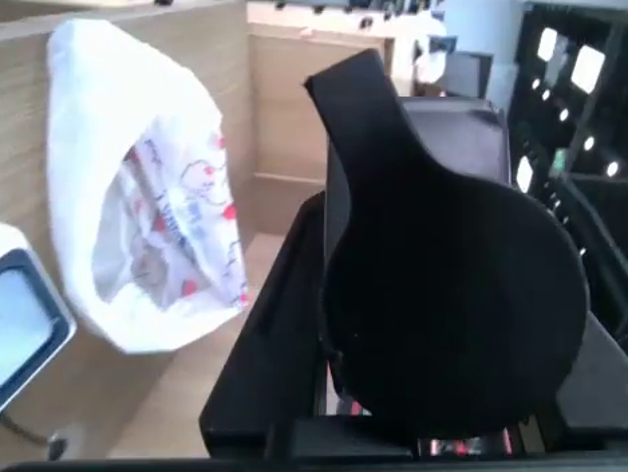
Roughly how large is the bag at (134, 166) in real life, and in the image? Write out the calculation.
Real size ~ 32.1 cm
Opposite edges: (114, 26), (162, 350)
Apparent size = sqrt((162 - 114)**2 + (350 - 26)**2) = 328 px
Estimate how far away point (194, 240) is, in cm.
57.2
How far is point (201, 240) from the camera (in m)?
0.575
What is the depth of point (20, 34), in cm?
34.2
